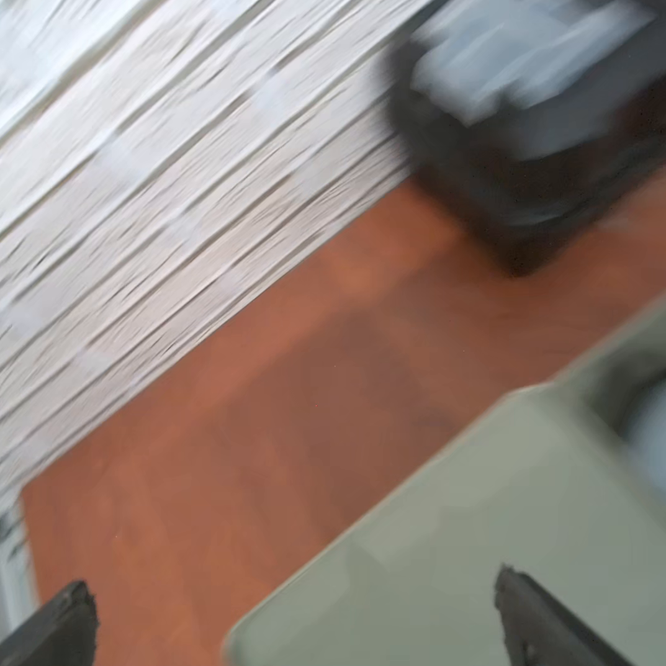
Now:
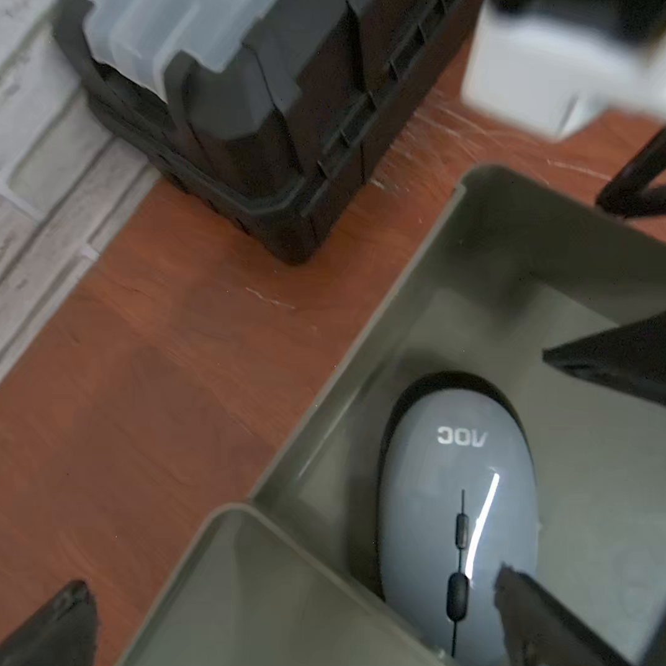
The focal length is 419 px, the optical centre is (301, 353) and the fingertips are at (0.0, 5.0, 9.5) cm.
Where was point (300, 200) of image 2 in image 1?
[553, 220]
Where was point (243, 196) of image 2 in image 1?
[504, 207]
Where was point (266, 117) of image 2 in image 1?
[566, 145]
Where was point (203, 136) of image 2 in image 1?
[498, 154]
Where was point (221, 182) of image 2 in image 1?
[491, 193]
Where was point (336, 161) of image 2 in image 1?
[601, 193]
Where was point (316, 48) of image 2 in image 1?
[632, 95]
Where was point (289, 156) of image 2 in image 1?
[565, 181]
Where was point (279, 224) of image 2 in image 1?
[523, 237]
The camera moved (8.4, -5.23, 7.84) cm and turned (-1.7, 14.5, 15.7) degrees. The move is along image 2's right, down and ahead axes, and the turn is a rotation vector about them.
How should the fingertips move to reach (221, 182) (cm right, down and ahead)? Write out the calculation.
Match in image 1: (491, 193)
Lens distortion: small
With the camera's turn undone = (491, 193) rotated by (1.7, -14.5, -15.7) degrees = (329, 160)
Shift in x = 329 − 221 = 108 px
Pixels from centre = 329 − 301 = 28 px
Depth = (focal length × move right − pixels from centre × move ahead) / shift = (419 × 8.4 − 28 × 7.84) / 108 = (3519.6 − 219.52) / 108 = 3300.08 / 108 = 30.6 cm
Right of the camera ≈ -5.8 cm
Down from the camera ≈ -11.7 cm
Offset = (right, down, depth) − fingertips = (-5.8, -11.7, 30.6) − (0.0, 5.0, 9.5) = (-5.8, -16.7, 21.1) cm
Between the fingers? no
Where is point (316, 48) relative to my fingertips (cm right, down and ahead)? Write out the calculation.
Match in image 1: (632, 95)
Lens distortion: small
With the camera's turn undone = (632, 95) rotated by (1.7, -14.5, -15.7) degrees = (421, 53)
Shift in x = 421 − 316 = 105 px
Pixels from centre = 421 − 301 = 120 px
Depth = (focal length × move right − pixels from centre × move ahead) / shift = (419 × 8.4 − 120 × 7.84) / 105 = (3519.6 − 940.8) / 105 = 2578.8 / 105 = 24.6 cm
Right of the camera ≈ 0.9 cm
Down from the camera ≈ -16.9 cm
Offset = (right, down, depth) − fingertips = (0.9, -16.9, 24.6) − (0.0, 5.0, 9.5) = (0.9, -21.9, 15.1) cm
Between the fingers? no
